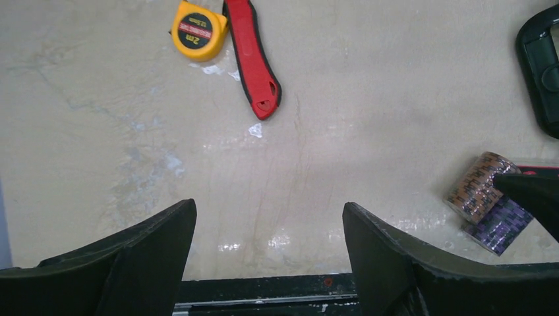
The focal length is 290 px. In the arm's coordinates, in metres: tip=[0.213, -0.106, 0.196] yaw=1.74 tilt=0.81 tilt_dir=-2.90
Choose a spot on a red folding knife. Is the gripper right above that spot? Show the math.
Red folding knife: pixel (261, 85)
Where the gripper would land: (288, 175)
Offset right in the picture ≈ -0.030 m
Offset up in the picture ≈ 0.100 m
Picture right, in the arm's axes = (cos(yaw), sin(yaw)) = (cos(1.74), sin(1.74)) = (-0.168, 0.986)
Picture up, in the arm's axes = (-sin(yaw), cos(yaw)) = (-0.986, -0.168)
Move = offset right × picture right + offset up × picture up = -0.030 × (-0.168, 0.986) + 0.100 × (-0.986, -0.168) = (-0.094, -0.046) m
New position = tip + move = (0.213, -0.106) + (-0.094, -0.046) = (0.119, -0.152) m
Length of the move = √((-0.094)² + (-0.046)²) = 0.105 m
Lined up (within 0.02 m)? 0.105 ≥ 0.02, so no
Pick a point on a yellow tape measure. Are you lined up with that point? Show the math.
Yellow tape measure: pixel (198, 29)
Where the gripper would land: (288, 175)
Offset right in the picture ≈ -0.100 m
Offset up in the picture ≈ 0.162 m
Picture right, in the arm's axes = (cos(yaw), sin(yaw)) = (cos(1.74), sin(1.74)) = (-0.168, 0.986)
Picture up, in the arm's axes = (-sin(yaw), cos(yaw)) = (-0.986, -0.168)
Move = offset right × picture right + offset up × picture up = -0.100 × (-0.168, 0.986) + 0.162 × (-0.986, -0.168) = (-0.143, -0.126) m
New position = tip + move = (0.213, -0.106) + (-0.143, -0.126) = (0.070, -0.232) m
Length of the move = √((-0.143)² + (-0.126)²) = 0.191 m
Lined up (within 0.02 m)? 0.191 ≥ 0.02, so no
